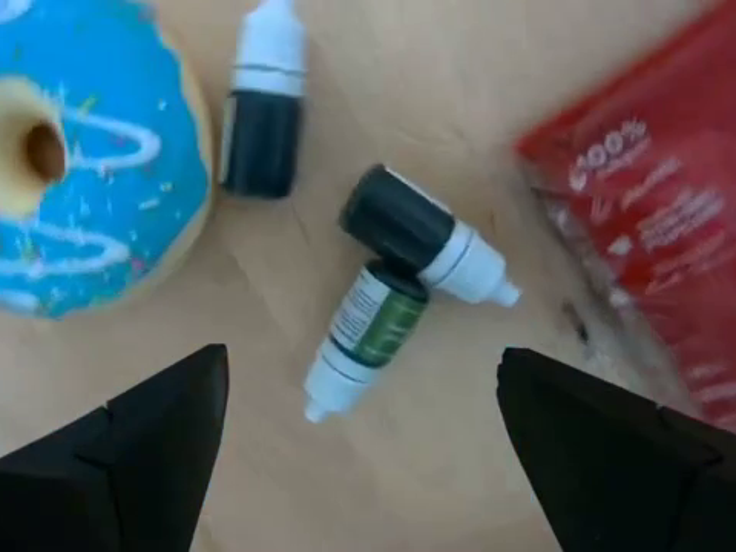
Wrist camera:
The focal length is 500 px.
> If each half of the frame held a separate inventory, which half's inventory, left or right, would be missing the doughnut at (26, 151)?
Right
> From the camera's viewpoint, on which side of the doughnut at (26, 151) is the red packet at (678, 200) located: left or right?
Right
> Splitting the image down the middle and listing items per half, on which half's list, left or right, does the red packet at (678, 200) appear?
Right
